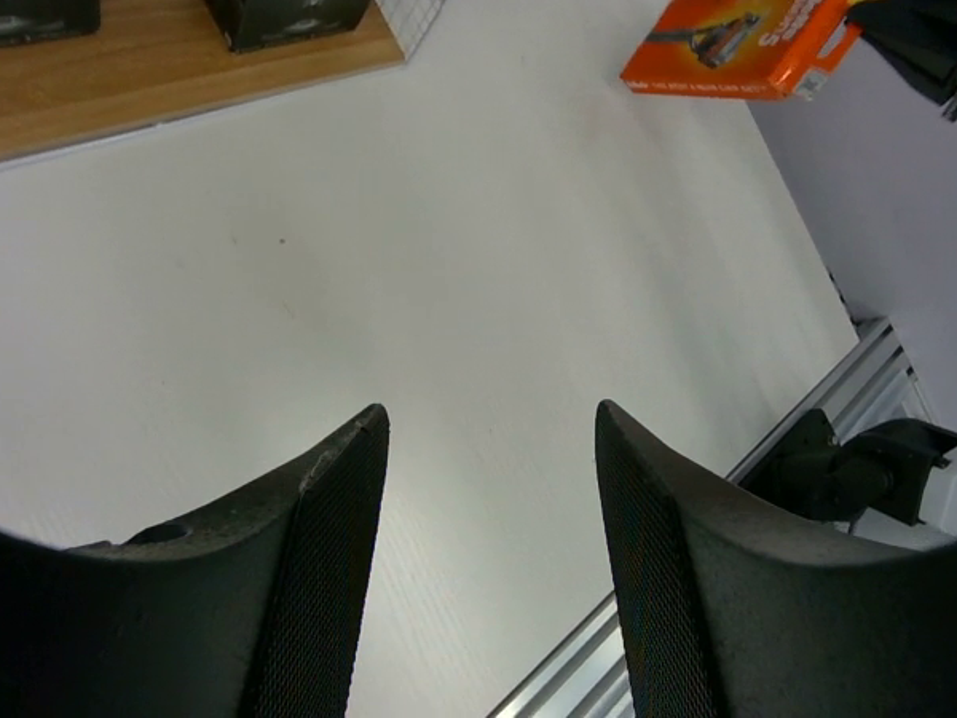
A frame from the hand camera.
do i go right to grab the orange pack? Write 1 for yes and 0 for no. 1
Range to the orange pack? Roughly 44.5 cm
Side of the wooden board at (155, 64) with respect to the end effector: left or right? Left
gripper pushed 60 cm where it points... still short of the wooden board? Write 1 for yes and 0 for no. 0
